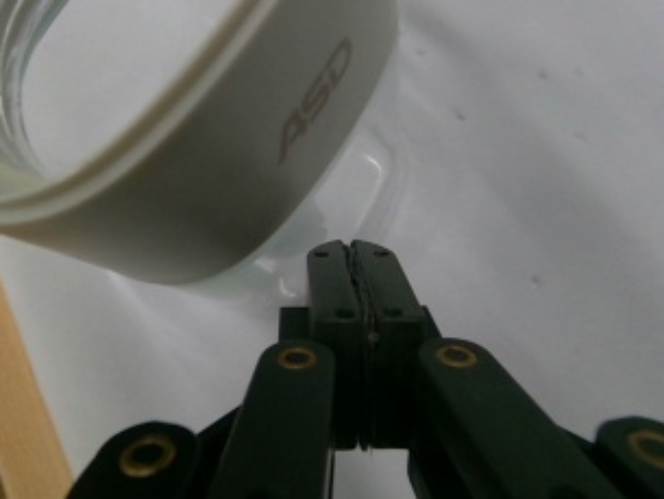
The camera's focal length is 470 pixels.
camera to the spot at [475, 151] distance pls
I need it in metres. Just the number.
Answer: 0.152
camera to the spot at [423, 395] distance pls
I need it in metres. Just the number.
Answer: 0.070
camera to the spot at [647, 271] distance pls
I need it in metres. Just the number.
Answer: 0.139
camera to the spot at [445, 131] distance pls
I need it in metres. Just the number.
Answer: 0.154
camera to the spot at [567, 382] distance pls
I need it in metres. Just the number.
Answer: 0.135
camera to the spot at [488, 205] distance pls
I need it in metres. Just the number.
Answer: 0.148
